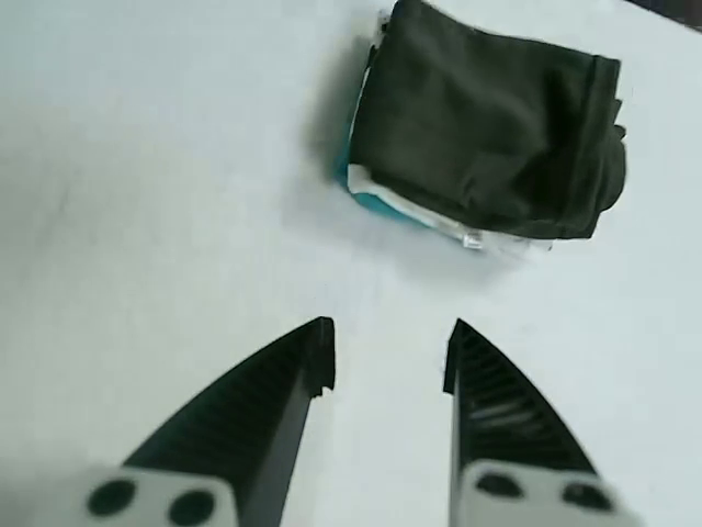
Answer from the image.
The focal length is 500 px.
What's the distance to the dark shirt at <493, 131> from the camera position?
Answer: 12.4 inches
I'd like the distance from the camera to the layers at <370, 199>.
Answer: 13.3 inches
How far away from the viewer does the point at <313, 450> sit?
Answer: 12.4 inches
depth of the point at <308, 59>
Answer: 14.2 inches
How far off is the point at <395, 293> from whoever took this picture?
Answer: 13.6 inches
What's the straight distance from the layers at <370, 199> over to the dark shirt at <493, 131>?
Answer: 3.5 inches
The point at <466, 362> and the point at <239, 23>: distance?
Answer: 12.7 inches
